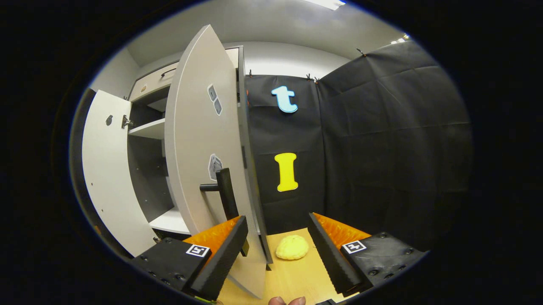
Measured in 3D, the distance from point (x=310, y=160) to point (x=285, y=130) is 345 millimeters.
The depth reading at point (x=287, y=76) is 1078 millimeters.
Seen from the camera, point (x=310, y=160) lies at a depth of 1077 millimeters.
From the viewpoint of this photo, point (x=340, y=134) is 934 millimeters away.
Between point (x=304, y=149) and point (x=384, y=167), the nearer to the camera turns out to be point (x=384, y=167).
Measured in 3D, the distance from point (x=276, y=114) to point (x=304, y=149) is 388 millimeters.
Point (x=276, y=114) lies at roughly 1025 millimeters from the camera.
